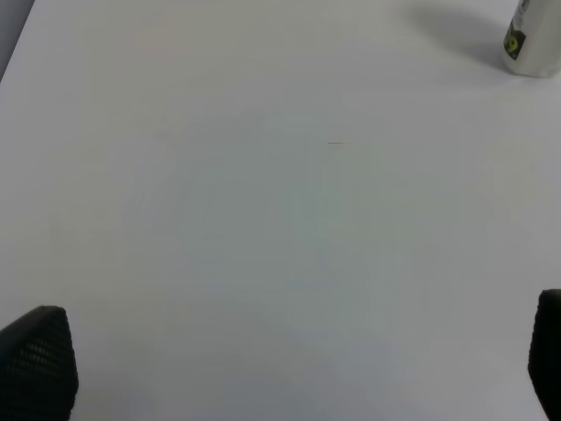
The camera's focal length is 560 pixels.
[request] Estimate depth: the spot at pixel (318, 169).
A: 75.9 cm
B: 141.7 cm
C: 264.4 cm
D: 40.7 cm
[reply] D
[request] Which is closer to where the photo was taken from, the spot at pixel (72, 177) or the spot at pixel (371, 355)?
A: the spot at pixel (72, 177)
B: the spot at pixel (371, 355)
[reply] B
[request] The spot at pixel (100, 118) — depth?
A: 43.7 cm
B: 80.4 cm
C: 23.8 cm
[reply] A
